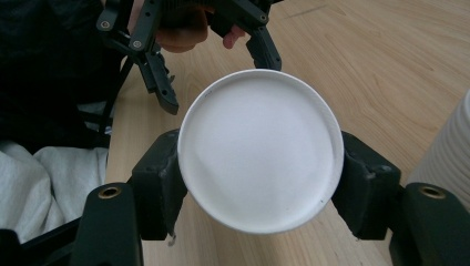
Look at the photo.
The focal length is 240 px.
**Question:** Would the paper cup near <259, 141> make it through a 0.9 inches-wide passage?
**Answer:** no

